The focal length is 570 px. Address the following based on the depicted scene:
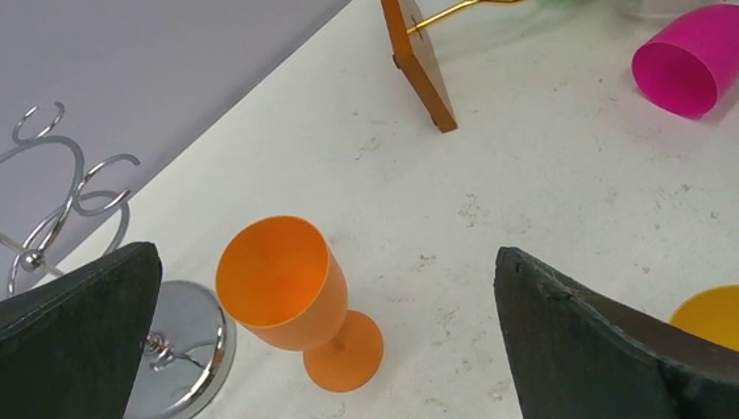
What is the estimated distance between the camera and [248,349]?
1.775 feet

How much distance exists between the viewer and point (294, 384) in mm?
511

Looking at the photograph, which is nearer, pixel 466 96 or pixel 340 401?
pixel 340 401

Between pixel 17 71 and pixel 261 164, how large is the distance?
0.27 meters

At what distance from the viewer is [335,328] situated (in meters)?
0.41

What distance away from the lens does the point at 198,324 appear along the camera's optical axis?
21.67 inches

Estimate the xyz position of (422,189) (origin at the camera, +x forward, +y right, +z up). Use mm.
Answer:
(589, 54, 21)

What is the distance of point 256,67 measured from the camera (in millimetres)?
744

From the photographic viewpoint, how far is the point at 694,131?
546 millimetres

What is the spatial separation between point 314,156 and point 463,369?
294mm

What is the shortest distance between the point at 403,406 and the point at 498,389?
0.08 m

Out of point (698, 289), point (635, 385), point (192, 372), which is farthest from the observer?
point (192, 372)

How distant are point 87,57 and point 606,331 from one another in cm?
61.2

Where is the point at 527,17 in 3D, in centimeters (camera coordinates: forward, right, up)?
(68.5, 19.0, 23.0)

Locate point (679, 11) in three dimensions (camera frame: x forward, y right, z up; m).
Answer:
(0.596, 0.322, 0.206)

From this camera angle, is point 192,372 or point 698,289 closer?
point 698,289

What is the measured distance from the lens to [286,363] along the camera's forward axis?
0.52m

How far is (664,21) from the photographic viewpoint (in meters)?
0.61

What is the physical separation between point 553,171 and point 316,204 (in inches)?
9.58

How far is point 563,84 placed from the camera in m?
0.61

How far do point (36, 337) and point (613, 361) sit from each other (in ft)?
0.29

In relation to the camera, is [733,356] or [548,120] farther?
[548,120]

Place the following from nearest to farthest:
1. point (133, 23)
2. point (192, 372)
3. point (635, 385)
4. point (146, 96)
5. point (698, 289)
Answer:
point (635, 385) → point (698, 289) → point (192, 372) → point (133, 23) → point (146, 96)
